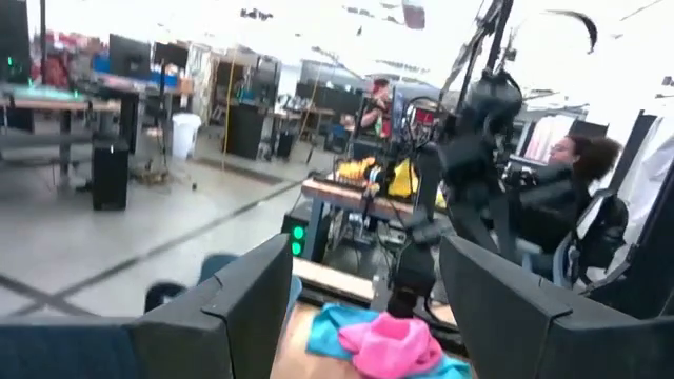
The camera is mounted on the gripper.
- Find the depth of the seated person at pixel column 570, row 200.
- 0.4 metres
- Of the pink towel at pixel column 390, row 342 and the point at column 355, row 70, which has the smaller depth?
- The pink towel at pixel column 390, row 342
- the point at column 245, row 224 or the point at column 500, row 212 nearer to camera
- The point at column 500, row 212
